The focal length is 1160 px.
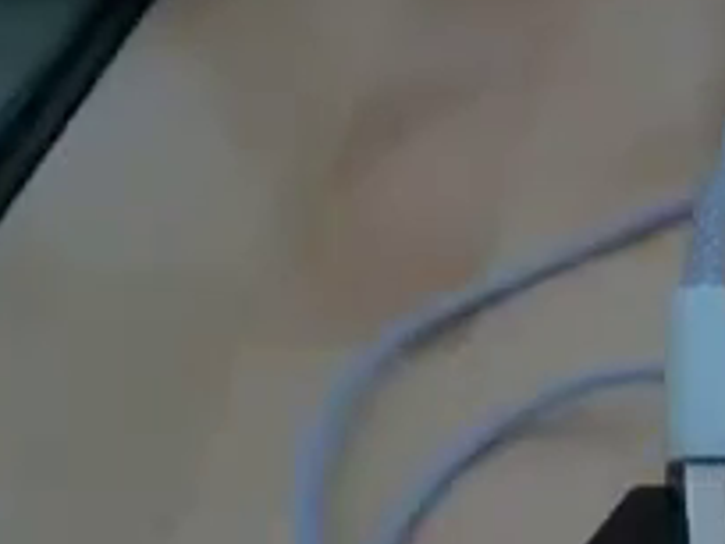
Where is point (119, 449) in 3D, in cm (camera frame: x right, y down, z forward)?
(-4.3, 3.3, 22.3)

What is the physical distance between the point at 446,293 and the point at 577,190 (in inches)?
1.46

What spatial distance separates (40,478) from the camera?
224 mm

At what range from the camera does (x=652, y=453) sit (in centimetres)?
18.7

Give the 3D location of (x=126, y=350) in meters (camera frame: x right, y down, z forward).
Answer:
(-0.046, 0.016, 0.243)

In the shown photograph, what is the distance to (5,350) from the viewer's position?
25.3 centimetres

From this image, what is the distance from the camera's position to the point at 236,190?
271 millimetres

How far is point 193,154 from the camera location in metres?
0.286

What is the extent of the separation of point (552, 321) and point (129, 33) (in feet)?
0.556

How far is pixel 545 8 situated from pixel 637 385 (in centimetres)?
12.6

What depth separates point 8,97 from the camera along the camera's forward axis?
0.324m

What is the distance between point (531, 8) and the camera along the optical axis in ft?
0.959

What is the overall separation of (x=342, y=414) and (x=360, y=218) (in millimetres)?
54

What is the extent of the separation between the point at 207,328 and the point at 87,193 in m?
0.062

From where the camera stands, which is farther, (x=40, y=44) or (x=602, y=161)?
(x=40, y=44)

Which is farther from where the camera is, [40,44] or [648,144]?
[40,44]

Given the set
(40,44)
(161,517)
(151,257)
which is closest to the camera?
(161,517)

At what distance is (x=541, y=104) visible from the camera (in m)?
0.263

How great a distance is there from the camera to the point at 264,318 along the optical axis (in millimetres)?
238

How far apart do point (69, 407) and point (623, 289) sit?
0.109 meters

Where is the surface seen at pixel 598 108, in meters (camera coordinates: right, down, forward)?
(0.054, -0.037, 0.257)

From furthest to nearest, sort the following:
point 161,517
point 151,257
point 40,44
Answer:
point 40,44, point 151,257, point 161,517
